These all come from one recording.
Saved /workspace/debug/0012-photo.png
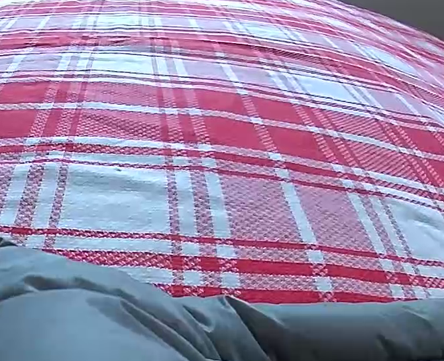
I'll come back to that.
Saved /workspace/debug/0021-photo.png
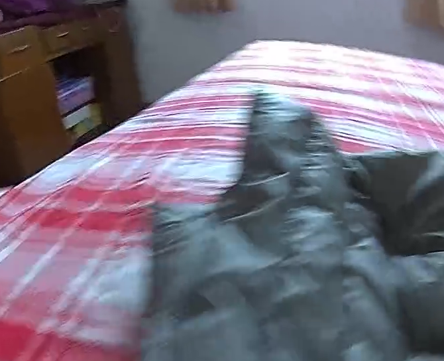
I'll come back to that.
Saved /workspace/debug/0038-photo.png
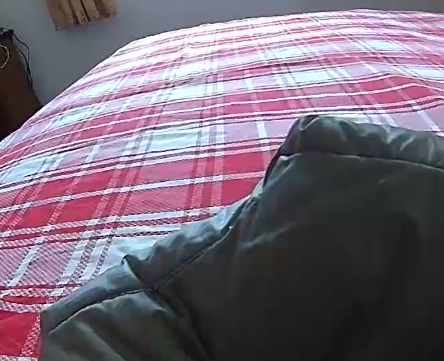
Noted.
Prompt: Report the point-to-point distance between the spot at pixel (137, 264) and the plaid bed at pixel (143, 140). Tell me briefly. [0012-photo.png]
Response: Close to 84 mm.

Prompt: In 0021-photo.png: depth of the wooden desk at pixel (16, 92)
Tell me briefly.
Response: 1404 mm from the camera.

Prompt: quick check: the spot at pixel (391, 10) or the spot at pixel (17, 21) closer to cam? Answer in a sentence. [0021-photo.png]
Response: The spot at pixel (17, 21) is nearer.

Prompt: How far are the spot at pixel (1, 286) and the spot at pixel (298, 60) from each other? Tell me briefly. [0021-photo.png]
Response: Looks like 888 mm.

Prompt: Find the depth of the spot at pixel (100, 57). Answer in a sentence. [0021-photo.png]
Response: The depth is 2017 mm.

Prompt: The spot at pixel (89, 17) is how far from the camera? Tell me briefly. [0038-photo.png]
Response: Approximately 1887 mm.

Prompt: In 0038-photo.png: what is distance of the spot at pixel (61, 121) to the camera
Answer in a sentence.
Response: The camera is 537 mm from the spot at pixel (61, 121).

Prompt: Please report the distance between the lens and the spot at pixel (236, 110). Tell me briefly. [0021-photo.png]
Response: Maybe 539 mm.

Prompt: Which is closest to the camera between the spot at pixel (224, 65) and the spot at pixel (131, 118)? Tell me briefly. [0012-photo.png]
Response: Looks like the spot at pixel (131, 118).

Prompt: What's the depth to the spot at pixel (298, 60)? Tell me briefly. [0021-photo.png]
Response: Somewhere near 963 mm.

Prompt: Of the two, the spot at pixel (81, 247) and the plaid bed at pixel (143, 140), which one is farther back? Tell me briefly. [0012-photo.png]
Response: The plaid bed at pixel (143, 140), I'd say.

